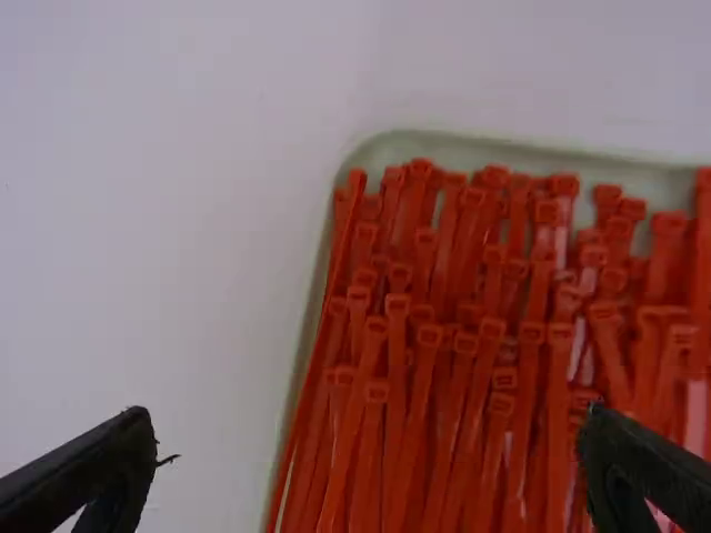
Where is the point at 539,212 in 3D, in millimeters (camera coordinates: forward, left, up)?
(169, -68, 23)

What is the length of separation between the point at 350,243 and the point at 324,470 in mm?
96

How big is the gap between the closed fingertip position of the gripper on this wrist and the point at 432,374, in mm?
80

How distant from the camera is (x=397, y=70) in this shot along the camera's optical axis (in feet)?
0.639

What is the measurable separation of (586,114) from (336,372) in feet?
0.484

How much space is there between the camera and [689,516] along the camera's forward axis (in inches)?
2.50

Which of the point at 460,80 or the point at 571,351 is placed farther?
the point at 460,80

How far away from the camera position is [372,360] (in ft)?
0.559

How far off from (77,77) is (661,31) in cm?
28.0

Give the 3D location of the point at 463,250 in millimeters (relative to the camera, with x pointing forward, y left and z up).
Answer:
(176, -40, 8)

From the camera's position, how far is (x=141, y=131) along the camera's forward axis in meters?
0.220

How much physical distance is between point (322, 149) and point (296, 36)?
0.059 meters

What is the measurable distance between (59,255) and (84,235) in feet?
0.061

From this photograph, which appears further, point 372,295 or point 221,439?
point 221,439

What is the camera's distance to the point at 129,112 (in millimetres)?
222

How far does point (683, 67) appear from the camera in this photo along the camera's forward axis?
0.171 m

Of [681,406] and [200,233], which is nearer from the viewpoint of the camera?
[681,406]

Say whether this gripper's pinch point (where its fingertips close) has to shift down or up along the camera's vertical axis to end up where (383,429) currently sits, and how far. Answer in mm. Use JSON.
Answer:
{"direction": "down", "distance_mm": 30}

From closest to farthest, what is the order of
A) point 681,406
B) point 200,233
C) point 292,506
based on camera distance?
1. point 681,406
2. point 292,506
3. point 200,233

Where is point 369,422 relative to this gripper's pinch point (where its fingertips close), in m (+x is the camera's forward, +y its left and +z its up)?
(0.079, -0.001, -0.026)

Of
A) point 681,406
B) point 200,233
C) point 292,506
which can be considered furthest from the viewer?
point 200,233

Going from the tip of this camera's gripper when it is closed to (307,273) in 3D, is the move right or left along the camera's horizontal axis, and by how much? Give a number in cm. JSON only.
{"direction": "left", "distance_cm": 2.6}

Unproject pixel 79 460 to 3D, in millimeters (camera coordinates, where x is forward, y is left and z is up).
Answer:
(70, 47, -31)

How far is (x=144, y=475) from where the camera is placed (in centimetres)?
9.0

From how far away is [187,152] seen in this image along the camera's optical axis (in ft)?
0.701

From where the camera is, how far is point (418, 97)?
19.2 cm

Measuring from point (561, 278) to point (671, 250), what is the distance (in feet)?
0.128
